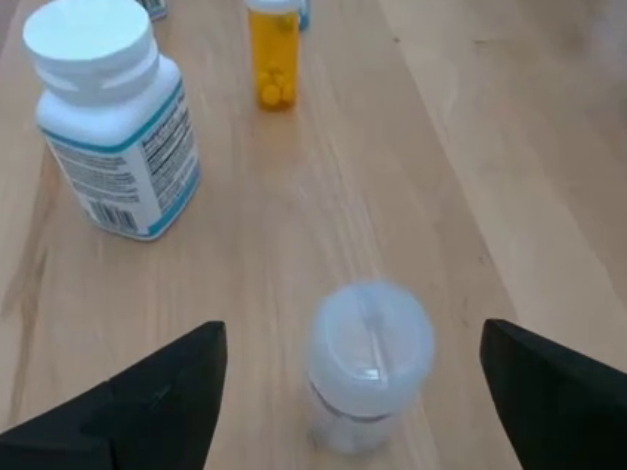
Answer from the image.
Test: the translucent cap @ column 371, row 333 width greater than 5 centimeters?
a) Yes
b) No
b
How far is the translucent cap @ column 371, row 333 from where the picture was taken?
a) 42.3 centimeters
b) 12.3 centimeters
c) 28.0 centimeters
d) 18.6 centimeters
b
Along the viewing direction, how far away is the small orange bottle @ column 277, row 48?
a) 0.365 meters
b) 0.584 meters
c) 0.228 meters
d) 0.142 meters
c
